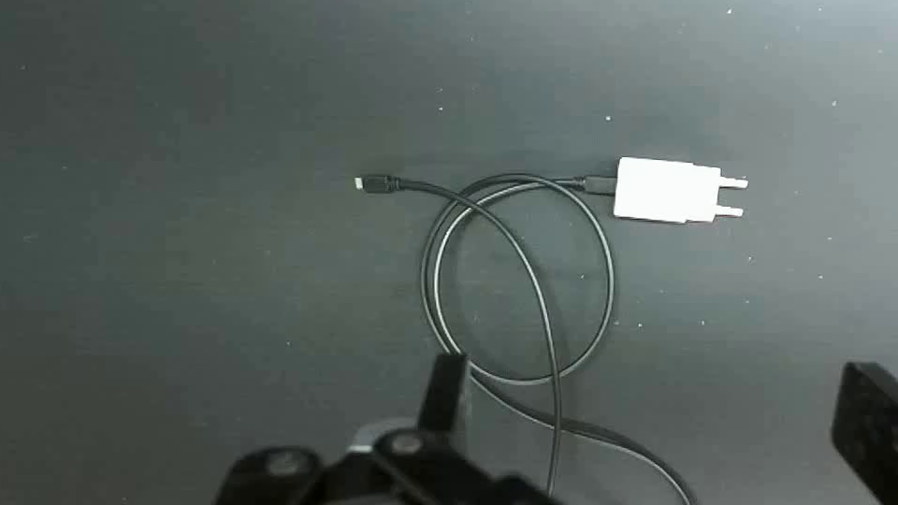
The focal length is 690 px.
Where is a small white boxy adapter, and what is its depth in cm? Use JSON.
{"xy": [668, 189], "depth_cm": 45.9}
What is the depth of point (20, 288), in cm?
62.8
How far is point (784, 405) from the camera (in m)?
0.51
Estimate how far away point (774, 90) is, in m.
0.45
